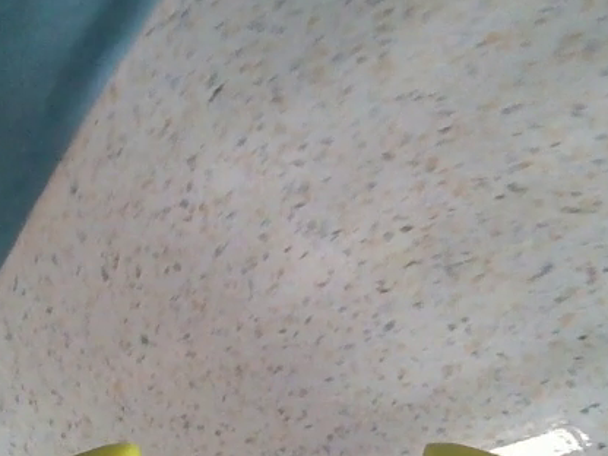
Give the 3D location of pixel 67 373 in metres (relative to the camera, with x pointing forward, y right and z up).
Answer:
(0.240, -0.103, -0.063)

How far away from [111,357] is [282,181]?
4.14 inches

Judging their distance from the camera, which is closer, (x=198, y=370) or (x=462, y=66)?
(x=462, y=66)

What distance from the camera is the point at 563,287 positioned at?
7.09 inches

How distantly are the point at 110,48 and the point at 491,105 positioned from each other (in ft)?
0.456

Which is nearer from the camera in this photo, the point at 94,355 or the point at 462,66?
the point at 462,66

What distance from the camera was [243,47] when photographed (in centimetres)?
20.1

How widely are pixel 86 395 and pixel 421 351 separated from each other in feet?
0.472

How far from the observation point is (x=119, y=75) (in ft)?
0.710

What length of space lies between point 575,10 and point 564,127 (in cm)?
3.3

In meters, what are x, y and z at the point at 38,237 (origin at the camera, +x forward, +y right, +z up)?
(0.236, -0.112, -0.004)

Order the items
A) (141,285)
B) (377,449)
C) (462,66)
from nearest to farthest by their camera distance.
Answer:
1. (462,66)
2. (377,449)
3. (141,285)

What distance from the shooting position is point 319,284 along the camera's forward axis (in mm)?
203

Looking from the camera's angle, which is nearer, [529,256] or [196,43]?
[529,256]

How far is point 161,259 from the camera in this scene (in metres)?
0.220

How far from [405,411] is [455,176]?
83 millimetres

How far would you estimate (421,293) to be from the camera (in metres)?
0.193

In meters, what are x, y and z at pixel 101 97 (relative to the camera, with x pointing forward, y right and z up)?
(0.220, -0.078, 0.051)

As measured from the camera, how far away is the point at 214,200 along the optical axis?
0.211 metres

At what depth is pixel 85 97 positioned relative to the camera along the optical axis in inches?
8.73

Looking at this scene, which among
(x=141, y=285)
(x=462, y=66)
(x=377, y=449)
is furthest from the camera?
(x=141, y=285)

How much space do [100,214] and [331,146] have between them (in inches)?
3.85

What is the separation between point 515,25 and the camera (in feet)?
0.578
